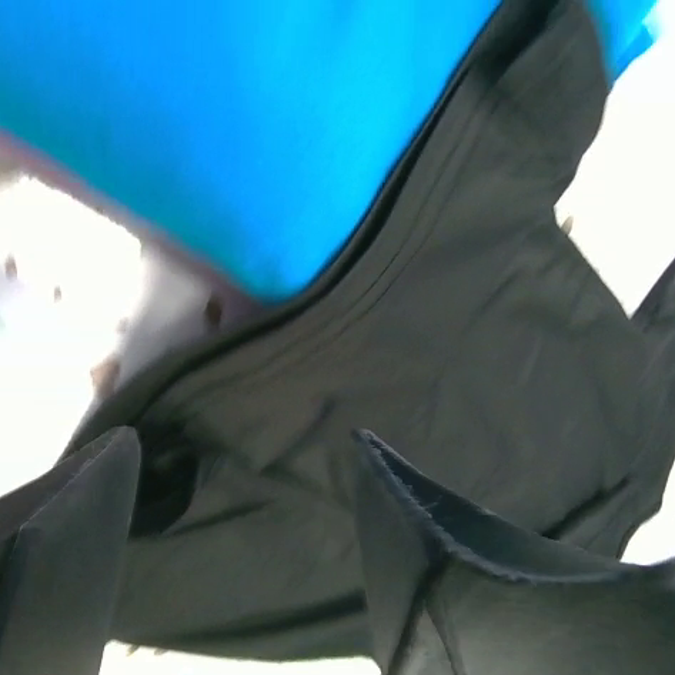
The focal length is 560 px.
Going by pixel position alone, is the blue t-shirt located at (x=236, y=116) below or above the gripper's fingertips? above
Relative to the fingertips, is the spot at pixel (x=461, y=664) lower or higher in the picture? lower
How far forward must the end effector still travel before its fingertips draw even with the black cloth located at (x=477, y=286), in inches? 6.2 inches
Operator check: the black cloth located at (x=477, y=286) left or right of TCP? right
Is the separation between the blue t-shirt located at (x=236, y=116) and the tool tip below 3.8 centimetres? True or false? false
